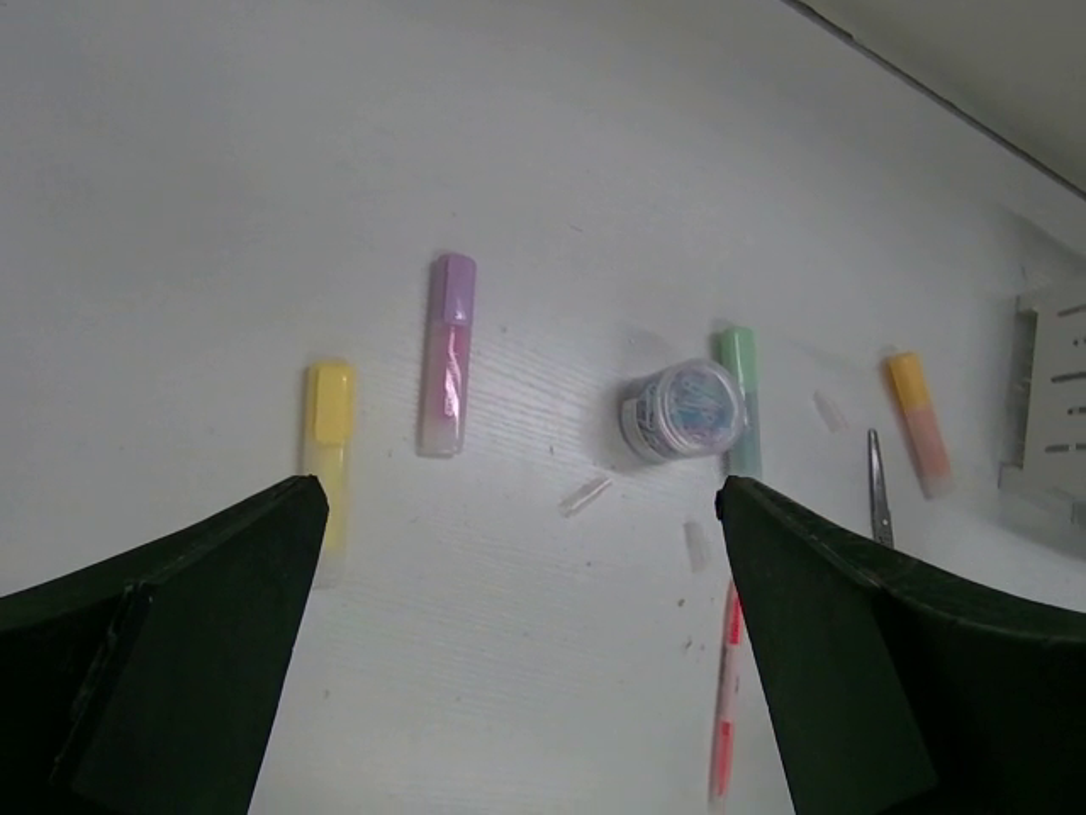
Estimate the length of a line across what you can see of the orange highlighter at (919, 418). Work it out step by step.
Real size ≈ 11.9 cm
Endpoints: (901, 354), (941, 494)
Apparent size = √((941 − 901)² + (494 − 354)²) = 146 px
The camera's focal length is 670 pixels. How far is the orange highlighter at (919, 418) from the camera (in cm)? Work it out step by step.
Distance = focal length × real size / apparent size = 670 × 11.9 / 146 = 54.6 cm
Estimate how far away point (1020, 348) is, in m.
0.595
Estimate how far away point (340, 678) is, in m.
0.345
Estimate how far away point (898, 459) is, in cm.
51.9
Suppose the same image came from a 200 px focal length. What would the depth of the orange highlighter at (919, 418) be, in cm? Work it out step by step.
Distance = focal length × real size / apparent size = 200 × 11.9 / 146 = 16.3 cm
